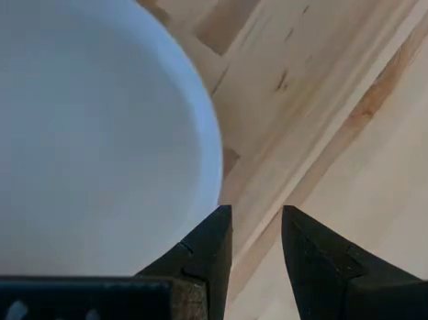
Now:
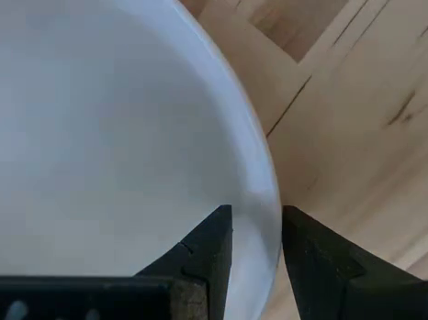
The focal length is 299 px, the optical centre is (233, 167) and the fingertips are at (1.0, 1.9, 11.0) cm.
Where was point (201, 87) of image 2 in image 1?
[172, 82]
